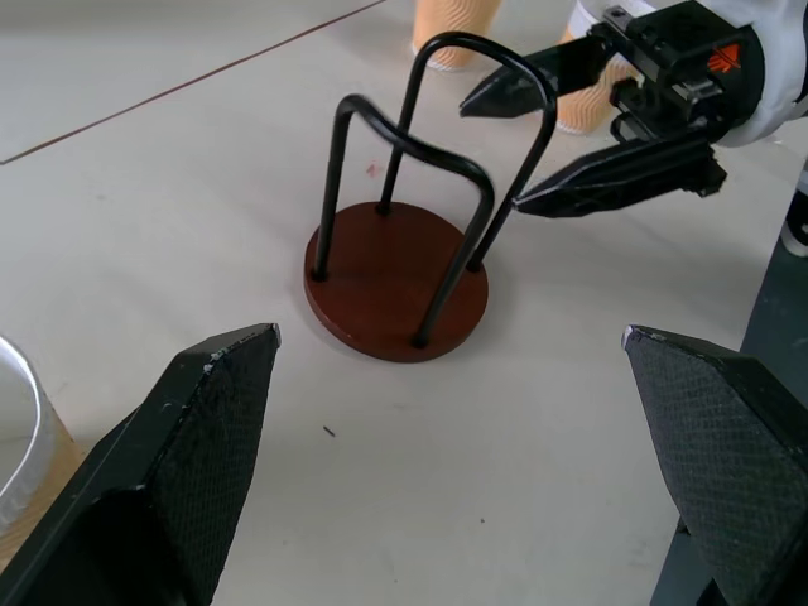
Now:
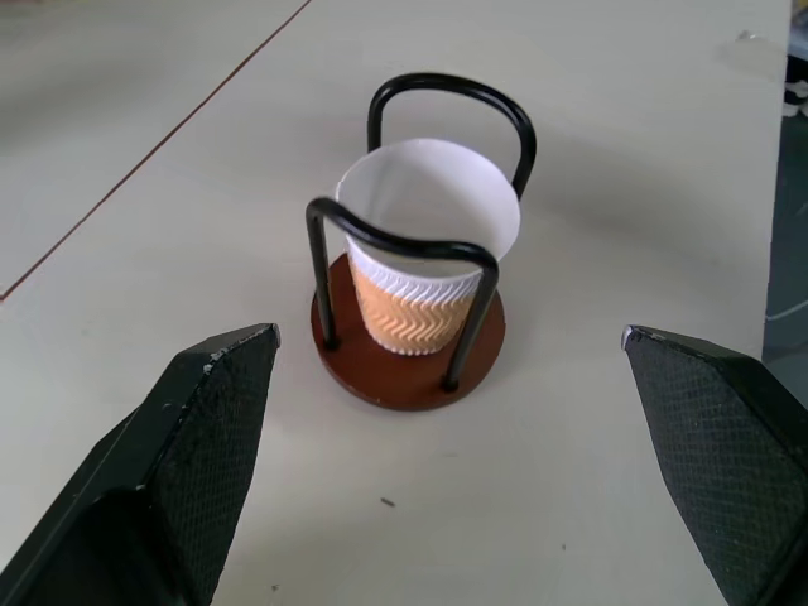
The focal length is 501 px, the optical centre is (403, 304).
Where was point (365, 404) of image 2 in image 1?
[336, 340]
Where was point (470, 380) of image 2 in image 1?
[444, 342]
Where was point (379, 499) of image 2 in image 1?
[322, 426]
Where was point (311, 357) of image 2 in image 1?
[295, 285]
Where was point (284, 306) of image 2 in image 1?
[283, 234]
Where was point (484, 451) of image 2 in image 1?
[440, 412]
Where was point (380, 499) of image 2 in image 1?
[323, 427]
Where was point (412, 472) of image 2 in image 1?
[365, 413]
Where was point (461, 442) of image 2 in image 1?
[420, 398]
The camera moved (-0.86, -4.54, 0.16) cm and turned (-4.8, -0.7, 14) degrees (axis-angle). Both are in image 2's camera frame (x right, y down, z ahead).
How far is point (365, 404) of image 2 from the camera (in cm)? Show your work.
In image 1: (336, 340)
Lens distortion: small
Without the rotation = (336, 340) rotated by (4.8, 0.7, -14) degrees = (348, 313)
Disparity in y = 313 − 404 = -91 px
Pixels from centre = 313 − 304 = 9 px
Depth = (focal length × move down − pixels from centre × move ahead) ÷ disparity = (501 × (-4.54) − 9 × 0.16) ÷ (-91) = (-2274.54 − 1.44) ÷ (-91) = -2275.98 ÷ (-91) = 25.0 cm
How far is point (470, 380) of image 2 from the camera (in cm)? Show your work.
In image 1: (444, 342)
Lens distortion: small
Without the rotation = (444, 342) rotated by (4.8, 0.7, -14) degrees = (453, 289)
Disparity in y = 289 − 380 = -91 px
Pixels from centre = 289 − 304 = -15 px
Depth = (focal length × move down − pixels from centre × move ahead) ÷ disparity = (501 × (-4.54) − (-15) × 0.16) ÷ (-91) = (-2274.54 − (-2.4)) ÷ (-91) = -2272.14 ÷ (-91) = 25.0 cm
